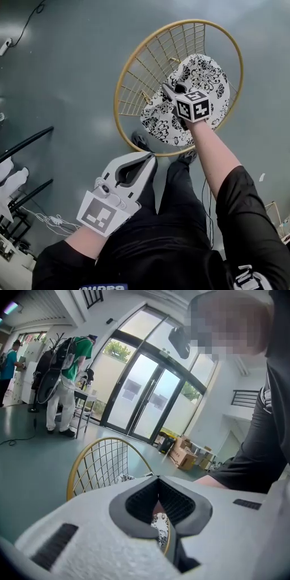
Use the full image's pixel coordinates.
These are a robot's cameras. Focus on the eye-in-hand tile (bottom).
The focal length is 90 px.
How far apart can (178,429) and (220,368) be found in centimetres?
296.9

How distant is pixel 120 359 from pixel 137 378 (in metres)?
0.771

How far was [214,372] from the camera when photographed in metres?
2.204

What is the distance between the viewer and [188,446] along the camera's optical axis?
2.360 metres

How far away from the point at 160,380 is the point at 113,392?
1381 millimetres

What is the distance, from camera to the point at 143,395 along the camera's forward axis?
2.329 m

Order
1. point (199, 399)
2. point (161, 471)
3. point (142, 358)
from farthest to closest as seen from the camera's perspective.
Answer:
point (199, 399) → point (142, 358) → point (161, 471)

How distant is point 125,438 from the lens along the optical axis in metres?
2.417

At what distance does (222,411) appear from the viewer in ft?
8.221

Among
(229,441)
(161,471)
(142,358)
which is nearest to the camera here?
(161,471)

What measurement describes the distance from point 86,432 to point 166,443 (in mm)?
2115

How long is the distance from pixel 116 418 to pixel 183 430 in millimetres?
2245

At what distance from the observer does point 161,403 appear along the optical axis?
248.1 cm

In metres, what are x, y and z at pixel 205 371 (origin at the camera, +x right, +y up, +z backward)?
(2.192, 2.406, -2.271)

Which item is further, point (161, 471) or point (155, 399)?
point (155, 399)

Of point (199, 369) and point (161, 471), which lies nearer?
point (161, 471)

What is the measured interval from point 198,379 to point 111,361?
286.8 centimetres

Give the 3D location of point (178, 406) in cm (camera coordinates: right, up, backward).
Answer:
(108.6, 92.9, -258.3)

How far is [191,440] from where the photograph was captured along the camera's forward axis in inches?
107.20

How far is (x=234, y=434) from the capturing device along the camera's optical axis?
9.883 feet

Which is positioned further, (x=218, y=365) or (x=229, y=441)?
(x=229, y=441)

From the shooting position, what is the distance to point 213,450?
119.78 inches

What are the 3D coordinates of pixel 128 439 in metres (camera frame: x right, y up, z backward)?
(-0.464, -0.133, -2.380)
